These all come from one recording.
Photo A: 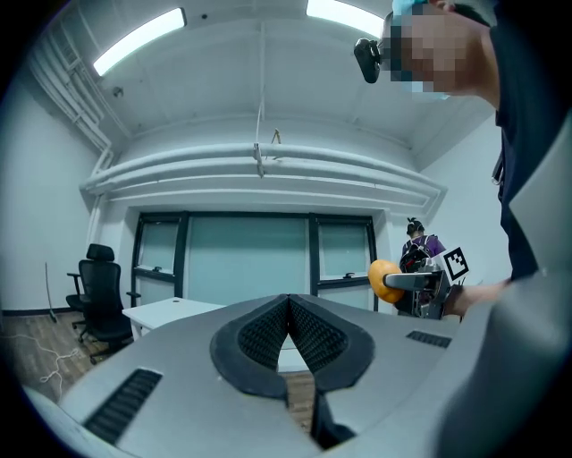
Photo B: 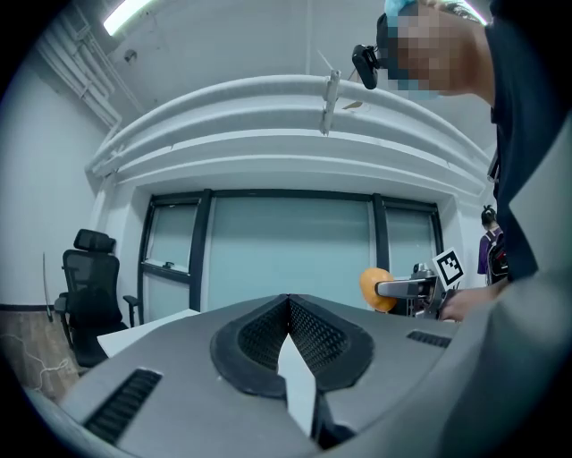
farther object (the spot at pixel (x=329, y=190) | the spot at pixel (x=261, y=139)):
The spot at pixel (x=329, y=190).
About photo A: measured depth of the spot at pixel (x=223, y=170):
4ft.
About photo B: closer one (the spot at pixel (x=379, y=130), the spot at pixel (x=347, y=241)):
The spot at pixel (x=379, y=130).
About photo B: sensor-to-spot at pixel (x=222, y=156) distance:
3ft.
